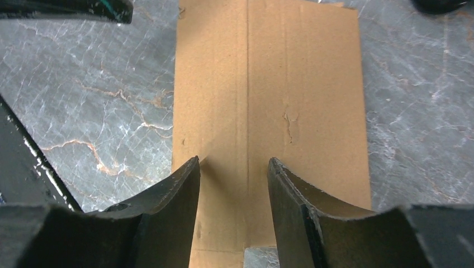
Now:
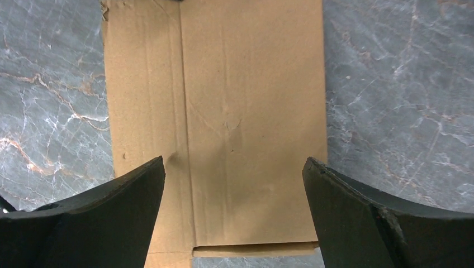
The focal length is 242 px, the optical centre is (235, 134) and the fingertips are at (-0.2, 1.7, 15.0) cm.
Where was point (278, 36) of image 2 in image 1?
[328, 47]
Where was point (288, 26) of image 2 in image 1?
[336, 40]
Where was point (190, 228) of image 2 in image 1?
[244, 224]
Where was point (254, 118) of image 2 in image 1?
[310, 113]
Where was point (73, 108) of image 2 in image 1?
[144, 118]
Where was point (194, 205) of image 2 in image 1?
[250, 198]
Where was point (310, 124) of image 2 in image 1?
[354, 125]
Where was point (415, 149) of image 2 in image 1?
[461, 169]
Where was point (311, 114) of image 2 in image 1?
[354, 115]
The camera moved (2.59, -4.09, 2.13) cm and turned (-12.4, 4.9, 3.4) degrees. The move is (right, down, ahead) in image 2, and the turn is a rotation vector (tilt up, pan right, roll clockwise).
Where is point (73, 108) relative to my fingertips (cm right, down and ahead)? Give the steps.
Match in image 1: (144, 118)
Lens distortion: small
Without the rotation = (144, 118) rotated by (12.4, -4.9, -3.4) degrees = (113, 69)
Disparity in x = 113 - 73 = 40 px
Pixels from centre = 113 - 235 = -122 px
Depth = (focal length × move right - pixels from centre × move ahead) / disparity = (242 × 2.59 - (-122) × 2.13) / 40 = (626.78 - (-259.86)) / 40 = 886.64 / 40 = 22.2 cm
Right of the camera = (x - centre x) × depth / focal length = (73 - 235) × 22.2 / 242 = -14.9 cm
Down from the camera = (y - centre y) × depth / focal length = (108 - 134) × 22.2 / 242 = -2.4 cm
From the fingertips = (right, down, depth) - fingertips = (-14.9, -2.4, 22.2) - (-0.2, 1.7, 15.0) = (-14.7, -4.1, 7.2) cm
Between the fingers? no
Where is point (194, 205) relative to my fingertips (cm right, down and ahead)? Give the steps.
Match in image 1: (250, 198)
Lens distortion: small
Without the rotation = (250, 198) rotated by (12.4, -4.9, -3.4) degrees = (231, 144)
Disparity in y = 144 - 205 = -61 px
Pixels from centre = 144 - 134 = 10 px
Depth = (focal length × move down - pixels from centre × move ahead) / disparity = (242 × (-4.09) - 10 × 2.13) / (-61) = (-989.78 - 21.3) / (-61) = -1011.08 / (-61) = 16.6 cm
Right of the camera = (x - centre x) × depth / focal length = (194 - 235) × 16.6 / 242 = -2.8 cm
Down from the camera = (y - centre y) × depth / focal length = (205 - 134) × 16.6 / 242 = 4.9 cm
From the fingertips = (right, down, depth) - fingertips = (-2.8, 4.9, 16.6) - (-0.2, 1.7, 15.0) = (-2.6, 3.2, 1.6) cm
Between the fingers? no
